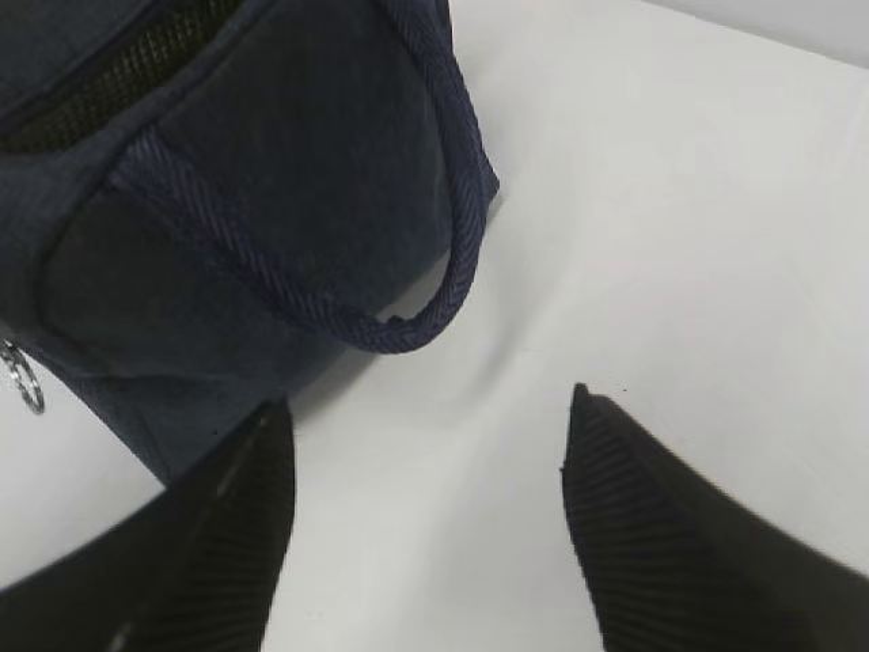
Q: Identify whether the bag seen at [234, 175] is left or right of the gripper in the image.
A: It's left for the bag seen at [234, 175].
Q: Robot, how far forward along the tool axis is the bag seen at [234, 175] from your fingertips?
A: Approx. 103mm.
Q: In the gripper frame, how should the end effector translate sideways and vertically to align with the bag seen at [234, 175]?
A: Move 58mm left and 24mm up.
